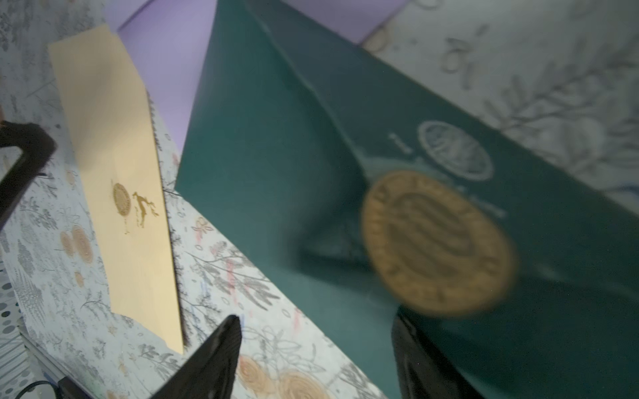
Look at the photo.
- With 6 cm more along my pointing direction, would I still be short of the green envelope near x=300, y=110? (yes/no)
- no
